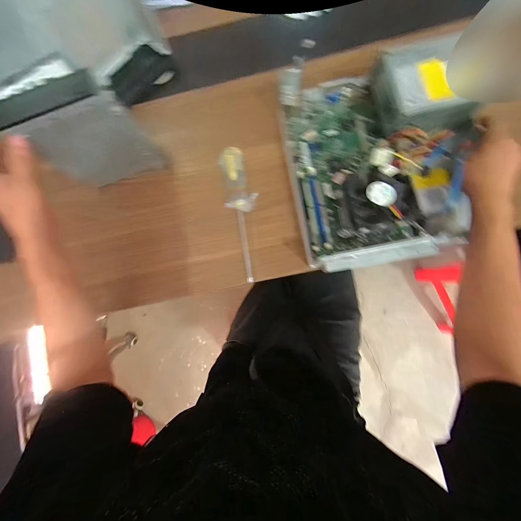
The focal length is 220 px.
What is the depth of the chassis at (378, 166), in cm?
36.5
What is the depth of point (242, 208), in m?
0.395
